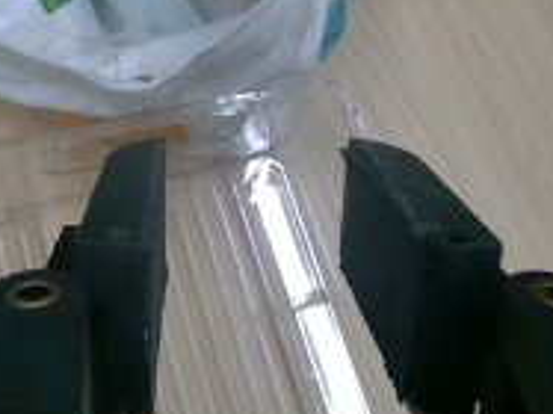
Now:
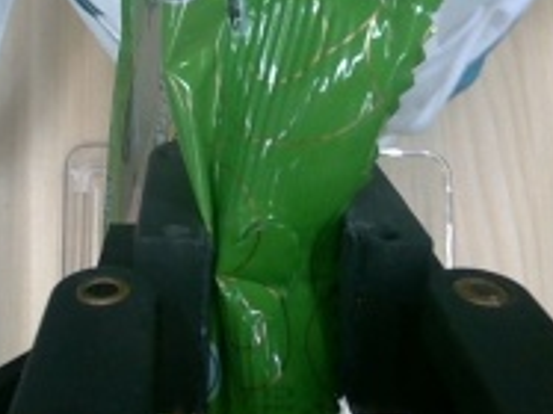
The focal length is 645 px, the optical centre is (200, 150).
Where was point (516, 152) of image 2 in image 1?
[405, 101]
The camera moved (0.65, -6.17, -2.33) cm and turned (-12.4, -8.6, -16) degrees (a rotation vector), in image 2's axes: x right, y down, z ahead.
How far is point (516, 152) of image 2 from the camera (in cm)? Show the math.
Match in image 1: (405, 101)
Lens distortion: small
With the camera's turn undone = (405, 101) rotated by (12.4, 8.6, 16) degrees = (552, 30)
Parallax in y = 30 - 152 = -122 px
Pixels from centre = 30 - 150 = -120 px
Depth = (focal length * move down - pixels from centre * move ahead) / parallax = (645 * (-6.17) - (-120) * (-2.33)) / (-122) = (-3979.65 - 279.6) / (-122) = -4259.25 / (-122) = 34.9 cm
